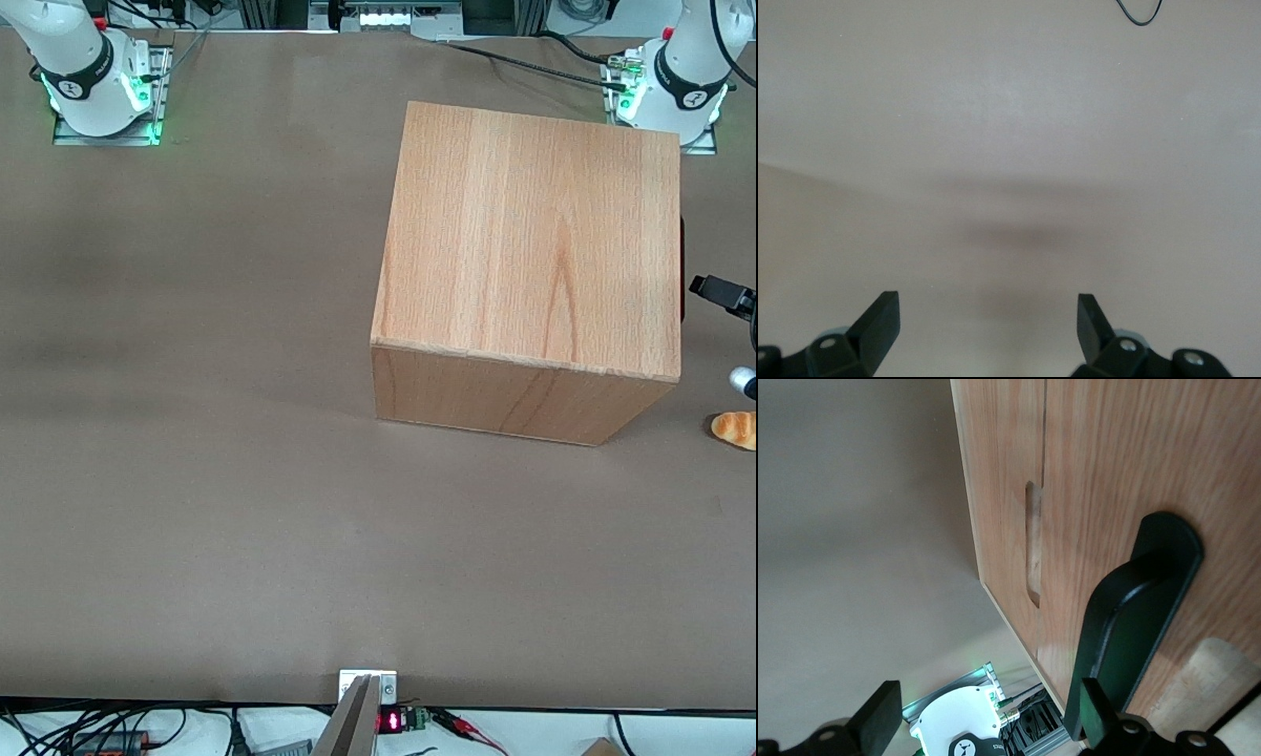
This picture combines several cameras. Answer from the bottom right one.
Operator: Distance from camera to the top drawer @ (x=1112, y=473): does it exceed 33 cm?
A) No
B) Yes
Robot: A
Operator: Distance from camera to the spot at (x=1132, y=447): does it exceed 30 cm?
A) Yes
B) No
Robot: B
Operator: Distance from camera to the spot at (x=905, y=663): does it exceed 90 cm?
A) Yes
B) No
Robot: B
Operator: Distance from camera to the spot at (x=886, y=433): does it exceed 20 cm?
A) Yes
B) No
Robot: A
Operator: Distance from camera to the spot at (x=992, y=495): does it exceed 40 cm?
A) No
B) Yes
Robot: A
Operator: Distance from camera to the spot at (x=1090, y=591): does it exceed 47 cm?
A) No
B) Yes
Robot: A
